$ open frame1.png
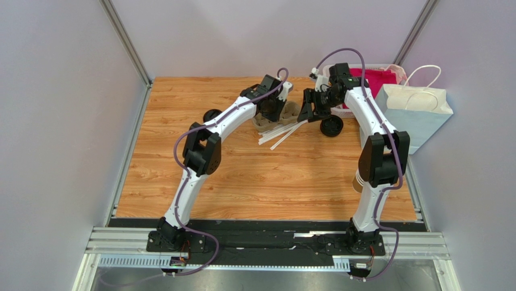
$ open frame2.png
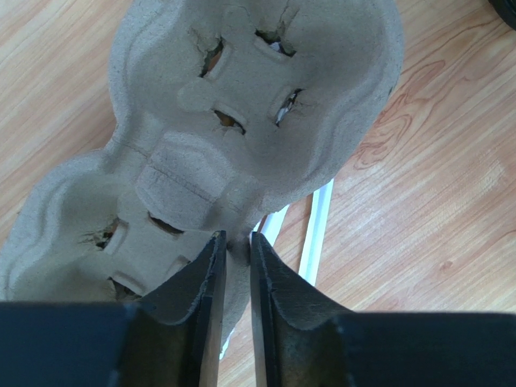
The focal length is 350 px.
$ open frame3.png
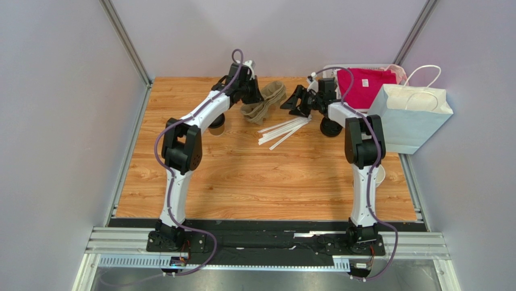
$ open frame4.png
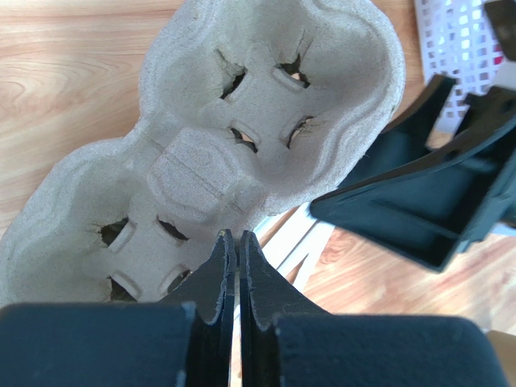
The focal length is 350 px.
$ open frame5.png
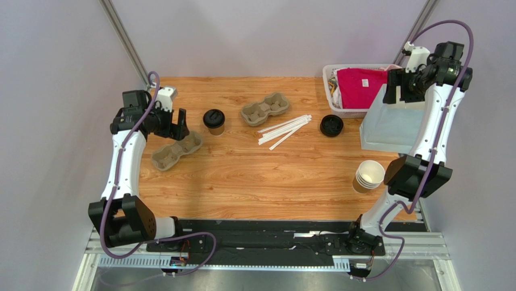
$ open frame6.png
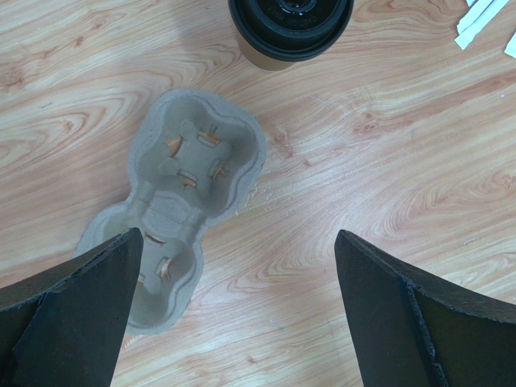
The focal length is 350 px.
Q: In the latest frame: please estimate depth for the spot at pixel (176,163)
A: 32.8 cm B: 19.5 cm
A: A
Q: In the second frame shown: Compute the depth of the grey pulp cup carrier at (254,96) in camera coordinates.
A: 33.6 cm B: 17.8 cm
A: B
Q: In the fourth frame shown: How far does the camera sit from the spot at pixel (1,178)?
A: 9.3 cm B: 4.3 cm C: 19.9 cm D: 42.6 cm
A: C
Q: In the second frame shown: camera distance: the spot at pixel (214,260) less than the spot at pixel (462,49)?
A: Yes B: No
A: A
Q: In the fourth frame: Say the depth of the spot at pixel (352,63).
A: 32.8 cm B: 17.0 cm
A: B
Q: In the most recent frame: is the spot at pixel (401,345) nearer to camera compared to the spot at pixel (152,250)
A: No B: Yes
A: B
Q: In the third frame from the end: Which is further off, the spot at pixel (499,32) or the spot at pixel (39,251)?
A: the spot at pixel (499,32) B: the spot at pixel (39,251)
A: A
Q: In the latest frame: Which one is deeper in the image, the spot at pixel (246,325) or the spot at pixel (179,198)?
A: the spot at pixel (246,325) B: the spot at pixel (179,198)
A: A
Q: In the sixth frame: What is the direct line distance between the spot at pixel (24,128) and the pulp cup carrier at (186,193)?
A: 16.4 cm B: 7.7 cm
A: A
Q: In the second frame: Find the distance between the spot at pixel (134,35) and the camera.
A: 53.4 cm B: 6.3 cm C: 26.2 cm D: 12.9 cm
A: D
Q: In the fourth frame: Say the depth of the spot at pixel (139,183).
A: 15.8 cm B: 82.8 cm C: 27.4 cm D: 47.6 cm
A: A
